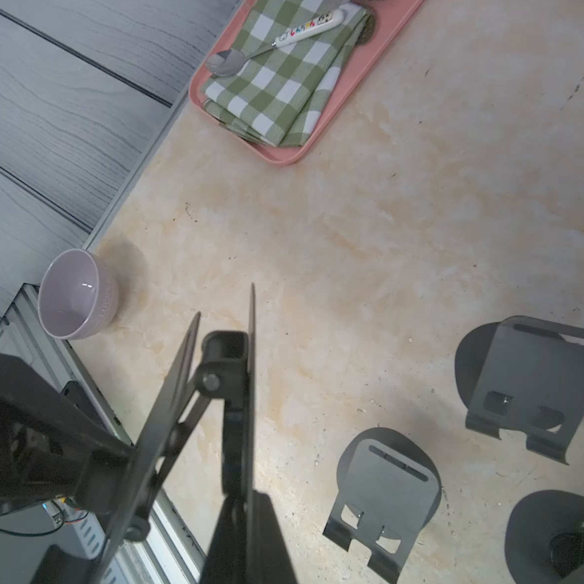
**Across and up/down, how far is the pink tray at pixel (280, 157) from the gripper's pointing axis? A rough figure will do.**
The sideways and vertical offset from the gripper's axis to the pink tray at pixel (280, 157) is 0.03 metres to the right and 0.06 metres up.

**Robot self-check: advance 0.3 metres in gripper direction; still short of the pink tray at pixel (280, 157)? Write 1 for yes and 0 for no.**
1

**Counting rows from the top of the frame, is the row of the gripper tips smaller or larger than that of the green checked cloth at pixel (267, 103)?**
The row number is larger for the gripper tips.

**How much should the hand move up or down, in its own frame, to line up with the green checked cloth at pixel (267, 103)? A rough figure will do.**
The up/down offset of the green checked cloth at pixel (267, 103) from the tool axis, in the tool frame, is 0.12 metres up.

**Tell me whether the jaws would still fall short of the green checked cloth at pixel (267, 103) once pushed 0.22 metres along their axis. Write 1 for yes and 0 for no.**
1

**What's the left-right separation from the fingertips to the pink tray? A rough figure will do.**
Roughly 0.03 metres to the right for the pink tray.

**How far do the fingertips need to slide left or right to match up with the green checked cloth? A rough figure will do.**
0.02 metres to the right to line up with the green checked cloth.

